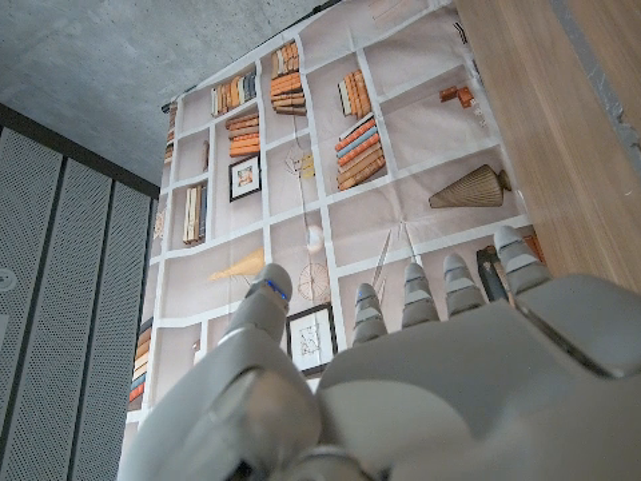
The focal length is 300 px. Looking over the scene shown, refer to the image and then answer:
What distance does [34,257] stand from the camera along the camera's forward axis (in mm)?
1184

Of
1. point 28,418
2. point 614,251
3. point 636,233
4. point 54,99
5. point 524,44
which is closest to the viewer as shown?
point 636,233

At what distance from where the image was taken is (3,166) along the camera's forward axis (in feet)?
3.946

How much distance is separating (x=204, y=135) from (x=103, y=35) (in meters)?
0.503

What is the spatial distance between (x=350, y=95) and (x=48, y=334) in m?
1.274

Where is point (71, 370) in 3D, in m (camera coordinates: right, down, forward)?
(-0.892, 0.436, 1.166)

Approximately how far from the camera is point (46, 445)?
105.6 cm

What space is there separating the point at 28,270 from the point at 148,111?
2.244 feet

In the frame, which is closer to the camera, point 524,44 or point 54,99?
point 524,44

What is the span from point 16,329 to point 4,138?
0.653 m

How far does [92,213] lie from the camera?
54.85 inches

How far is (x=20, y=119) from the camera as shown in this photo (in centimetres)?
128.0

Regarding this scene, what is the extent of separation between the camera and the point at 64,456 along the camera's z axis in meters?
1.086

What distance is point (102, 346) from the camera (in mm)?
1271

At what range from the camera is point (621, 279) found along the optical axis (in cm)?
25.1

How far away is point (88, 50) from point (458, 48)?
1170 mm

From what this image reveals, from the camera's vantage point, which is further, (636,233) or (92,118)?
(92,118)

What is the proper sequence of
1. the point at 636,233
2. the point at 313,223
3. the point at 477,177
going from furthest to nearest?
1. the point at 313,223
2. the point at 477,177
3. the point at 636,233

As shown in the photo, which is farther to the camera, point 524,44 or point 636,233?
point 524,44

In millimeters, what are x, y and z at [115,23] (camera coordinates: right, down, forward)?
(-630, -620, 1015)

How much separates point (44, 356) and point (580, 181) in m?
1.530

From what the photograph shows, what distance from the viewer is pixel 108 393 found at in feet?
4.070

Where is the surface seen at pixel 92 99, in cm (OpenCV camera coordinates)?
(-85.9, -49.3, 124.6)
